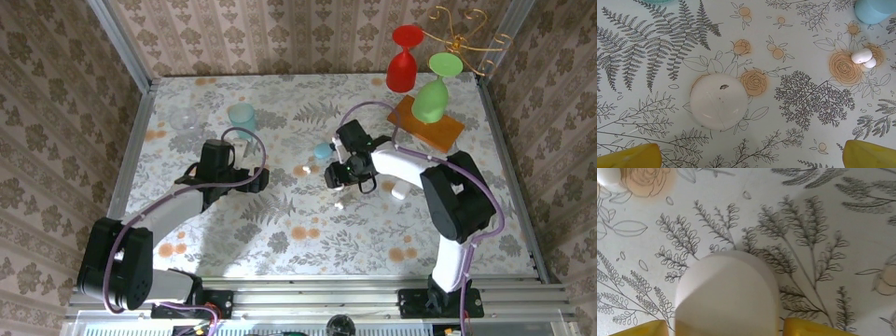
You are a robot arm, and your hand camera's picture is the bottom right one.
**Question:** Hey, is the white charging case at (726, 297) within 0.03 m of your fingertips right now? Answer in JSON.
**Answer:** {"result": true}

